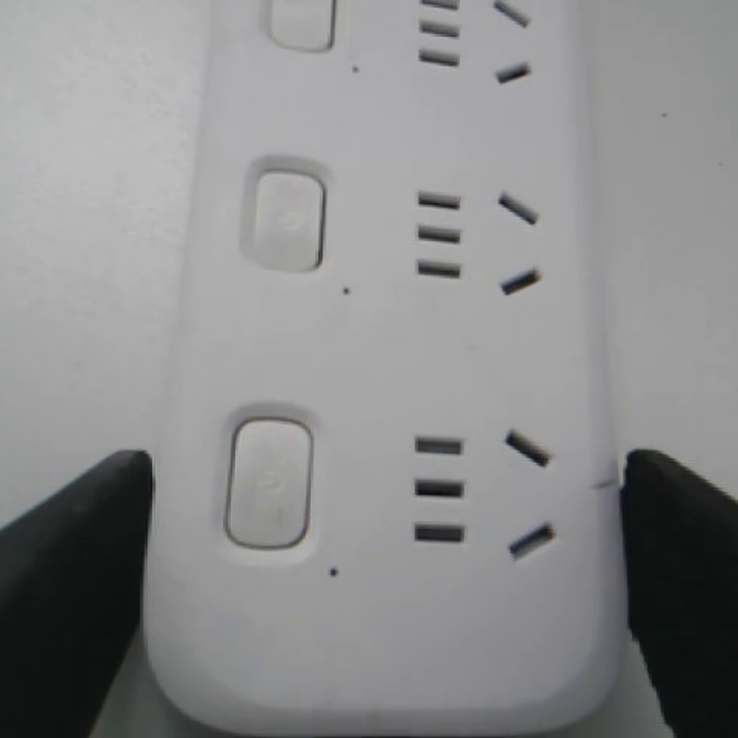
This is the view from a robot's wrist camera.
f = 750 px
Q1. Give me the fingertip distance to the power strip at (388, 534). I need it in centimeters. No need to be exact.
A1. Close to 1 centimeter.

